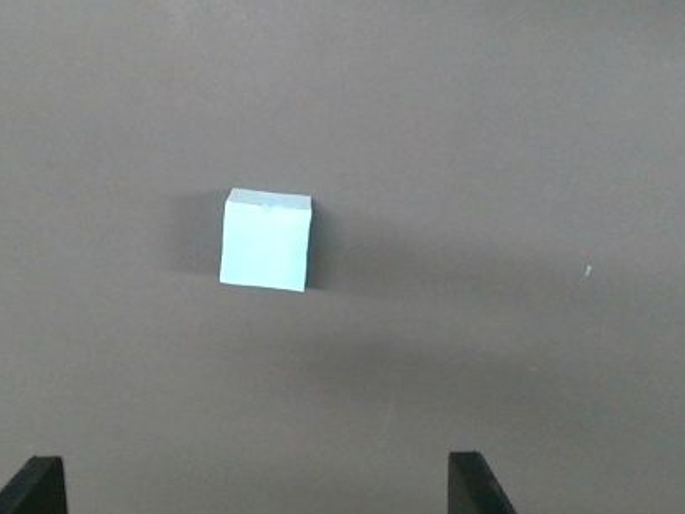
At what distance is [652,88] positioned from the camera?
494mm

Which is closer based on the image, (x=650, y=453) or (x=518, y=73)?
(x=518, y=73)

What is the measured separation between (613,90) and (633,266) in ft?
0.454

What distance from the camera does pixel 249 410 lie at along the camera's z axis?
0.547m

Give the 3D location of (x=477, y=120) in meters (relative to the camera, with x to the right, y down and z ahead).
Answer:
(0.100, -0.101, 0.494)

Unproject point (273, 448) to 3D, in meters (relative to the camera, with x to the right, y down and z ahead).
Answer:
(-0.060, 0.163, 0.557)

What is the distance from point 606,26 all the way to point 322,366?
334mm

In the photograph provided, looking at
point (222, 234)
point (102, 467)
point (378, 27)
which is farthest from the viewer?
point (102, 467)

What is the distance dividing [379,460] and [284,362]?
0.121 metres

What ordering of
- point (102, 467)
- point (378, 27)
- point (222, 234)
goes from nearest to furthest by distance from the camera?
1. point (378, 27)
2. point (222, 234)
3. point (102, 467)

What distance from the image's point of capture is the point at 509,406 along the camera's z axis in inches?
21.91

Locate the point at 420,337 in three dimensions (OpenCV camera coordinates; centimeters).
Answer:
(6.2, 6.5, 53.7)

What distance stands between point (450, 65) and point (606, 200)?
16.0cm

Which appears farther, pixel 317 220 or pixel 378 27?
pixel 317 220

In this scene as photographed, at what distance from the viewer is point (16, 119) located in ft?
1.560

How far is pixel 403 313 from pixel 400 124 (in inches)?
5.89

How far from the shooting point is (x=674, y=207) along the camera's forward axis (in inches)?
20.40

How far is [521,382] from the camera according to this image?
551 mm

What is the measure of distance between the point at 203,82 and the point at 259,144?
0.201 ft

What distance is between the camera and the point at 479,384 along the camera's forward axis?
1.805 ft

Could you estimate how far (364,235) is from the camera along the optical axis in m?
0.513

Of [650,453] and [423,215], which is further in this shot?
[650,453]

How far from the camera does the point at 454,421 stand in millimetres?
558
